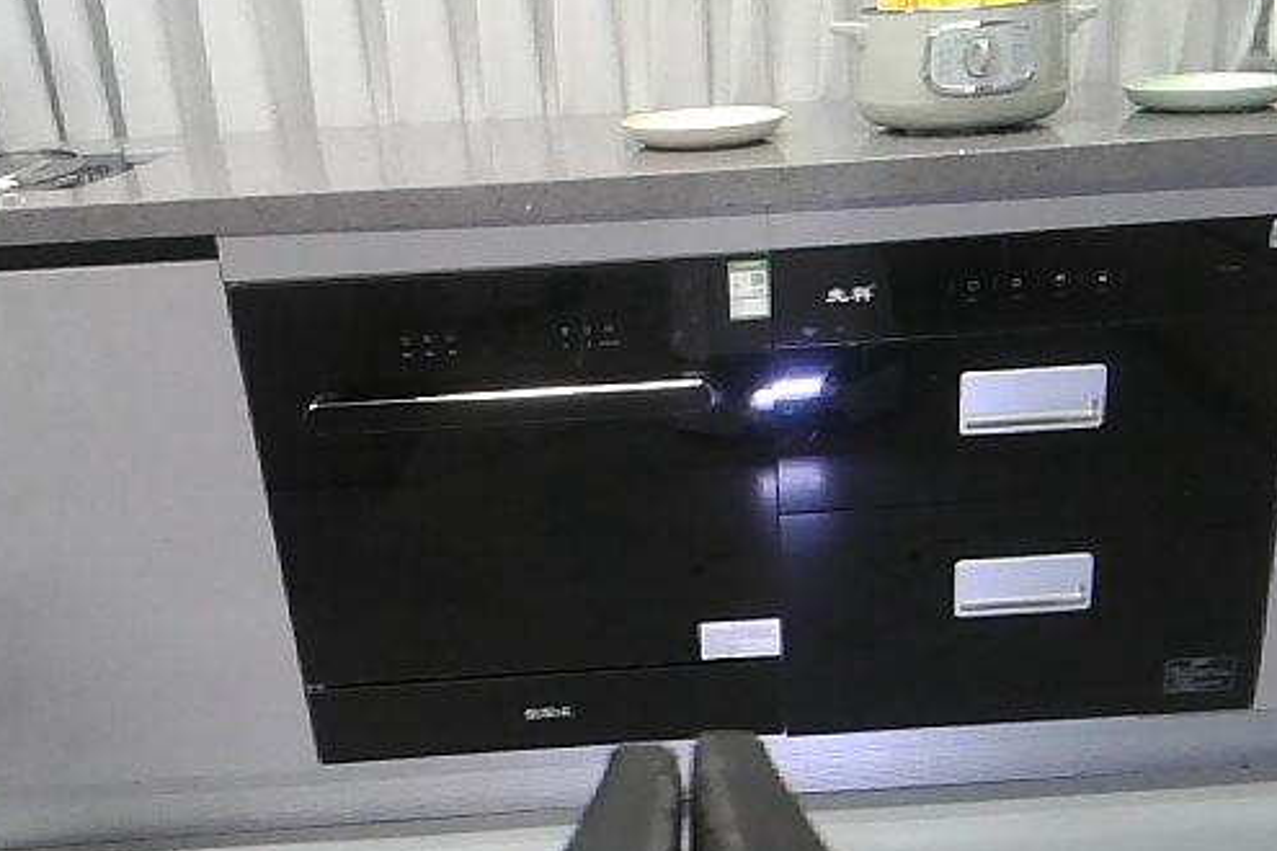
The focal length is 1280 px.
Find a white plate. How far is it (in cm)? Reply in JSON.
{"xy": [705, 125], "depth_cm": 149.0}
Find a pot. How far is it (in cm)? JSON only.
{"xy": [948, 68], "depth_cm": 139.2}
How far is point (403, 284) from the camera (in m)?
1.376
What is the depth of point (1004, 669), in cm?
159.4
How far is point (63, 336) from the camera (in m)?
1.378
